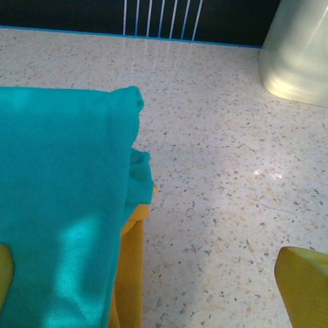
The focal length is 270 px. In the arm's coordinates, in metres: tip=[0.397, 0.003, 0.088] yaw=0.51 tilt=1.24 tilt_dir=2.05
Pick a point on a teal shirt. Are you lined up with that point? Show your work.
Teal shirt: at (23, 192)
Going straight down, the gripper lands at: (133, 297)
Offset right in the image ≈ -0.044 m
Offset up in the image ≈ 0.018 m
Image right, in the arm's axes = (cos(yaw), sin(yaw)) = (cos(0.51), sin(0.51)) = (0.873, 0.488)
Image up, in the arm's axes = (-sin(yaw), cos(yaw)) = (-0.488, 0.873)
Move = offset right * image right + offset up * image up = -0.044 * (0.873, 0.488) + 0.018 * (-0.488, 0.873) = (-0.047, -0.006) m
New position = tip + move = (0.397, 0.003) + (-0.047, -0.006) = (0.350, -0.003) m
Distance to move = sqrt((-0.047)^2 + (-0.006)^2) = 0.047 m
Lined up (within 0.02 m)? 0.047 >= 0.02, so no
